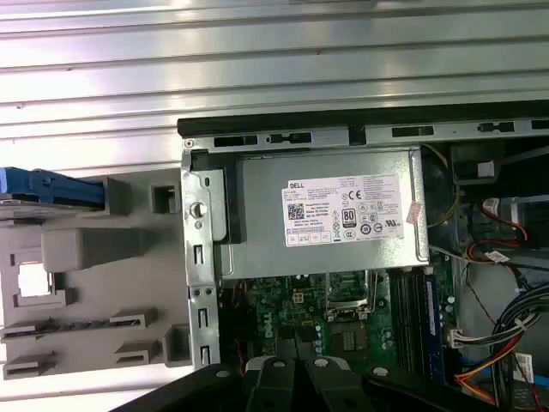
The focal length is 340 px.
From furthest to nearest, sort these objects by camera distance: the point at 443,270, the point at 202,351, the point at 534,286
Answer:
the point at 443,270 > the point at 534,286 > the point at 202,351

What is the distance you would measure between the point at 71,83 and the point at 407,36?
1.275 feet

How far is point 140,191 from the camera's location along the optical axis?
368 mm

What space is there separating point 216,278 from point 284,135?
0.098 m

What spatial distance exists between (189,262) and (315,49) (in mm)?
300

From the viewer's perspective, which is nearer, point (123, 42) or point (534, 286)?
point (534, 286)

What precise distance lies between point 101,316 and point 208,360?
0.219m

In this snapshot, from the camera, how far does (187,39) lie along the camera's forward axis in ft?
1.260

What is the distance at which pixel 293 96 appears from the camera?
1.263 feet

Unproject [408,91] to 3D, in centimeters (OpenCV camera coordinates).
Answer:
(15.6, -13.8, 38.9)

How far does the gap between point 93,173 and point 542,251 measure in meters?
0.447

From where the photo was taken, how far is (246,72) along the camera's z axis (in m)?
0.384

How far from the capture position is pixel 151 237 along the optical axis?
367mm

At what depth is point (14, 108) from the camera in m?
0.378

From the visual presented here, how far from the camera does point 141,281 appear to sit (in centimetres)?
36.5

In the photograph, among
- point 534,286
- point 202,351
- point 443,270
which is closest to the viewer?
point 202,351

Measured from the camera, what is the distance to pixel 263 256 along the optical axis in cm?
21.8

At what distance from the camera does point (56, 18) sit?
1.254 feet

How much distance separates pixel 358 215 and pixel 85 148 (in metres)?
0.316

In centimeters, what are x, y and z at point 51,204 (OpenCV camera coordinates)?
(-17.0, -0.5, 25.8)

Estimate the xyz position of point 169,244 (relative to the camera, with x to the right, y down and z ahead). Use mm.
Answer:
(-112, 36, 368)

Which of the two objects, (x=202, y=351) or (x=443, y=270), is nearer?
(x=202, y=351)
